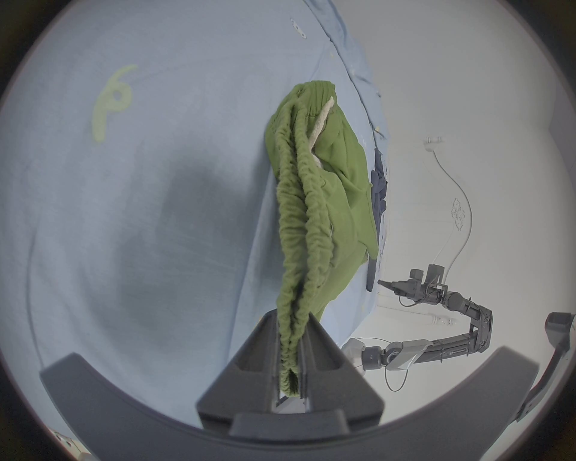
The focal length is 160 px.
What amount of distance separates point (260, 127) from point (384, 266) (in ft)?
3.703

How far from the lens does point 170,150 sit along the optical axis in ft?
0.237

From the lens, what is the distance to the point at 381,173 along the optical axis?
2.144ft

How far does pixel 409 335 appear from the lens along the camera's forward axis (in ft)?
2.294

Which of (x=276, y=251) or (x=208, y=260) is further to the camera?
(x=276, y=251)

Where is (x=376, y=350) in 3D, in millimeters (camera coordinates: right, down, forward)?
(302, 406, 400)

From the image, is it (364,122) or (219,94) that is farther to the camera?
(364,122)

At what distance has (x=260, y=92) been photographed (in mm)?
117

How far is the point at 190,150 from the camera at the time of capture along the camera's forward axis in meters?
0.082

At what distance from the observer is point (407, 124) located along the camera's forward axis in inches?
42.72

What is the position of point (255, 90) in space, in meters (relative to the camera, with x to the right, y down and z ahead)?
(-0.030, -0.130, 0.112)

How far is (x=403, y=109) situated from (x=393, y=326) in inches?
78.70

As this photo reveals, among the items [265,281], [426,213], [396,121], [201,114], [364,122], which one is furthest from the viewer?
[396,121]

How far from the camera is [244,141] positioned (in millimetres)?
113

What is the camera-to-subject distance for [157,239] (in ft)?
0.235

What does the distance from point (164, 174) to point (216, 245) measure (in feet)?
0.184

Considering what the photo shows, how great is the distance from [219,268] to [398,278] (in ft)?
3.708

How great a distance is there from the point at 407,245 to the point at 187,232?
1190 mm

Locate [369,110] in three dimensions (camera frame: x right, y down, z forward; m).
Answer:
(0.374, -0.549, 0.547)

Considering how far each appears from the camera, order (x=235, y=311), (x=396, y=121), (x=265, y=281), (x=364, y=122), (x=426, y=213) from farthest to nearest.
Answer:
(x=396, y=121), (x=426, y=213), (x=364, y=122), (x=265, y=281), (x=235, y=311)

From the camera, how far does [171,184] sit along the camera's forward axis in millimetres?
76

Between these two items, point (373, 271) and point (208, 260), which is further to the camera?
point (373, 271)

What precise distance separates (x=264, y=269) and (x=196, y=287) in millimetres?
63
